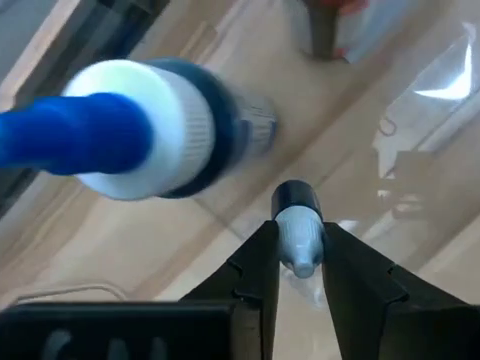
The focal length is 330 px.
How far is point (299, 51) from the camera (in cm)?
14.6
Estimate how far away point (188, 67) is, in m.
0.08
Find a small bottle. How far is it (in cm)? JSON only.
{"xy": [148, 129], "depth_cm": 5.7}
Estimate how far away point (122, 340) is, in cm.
3.6
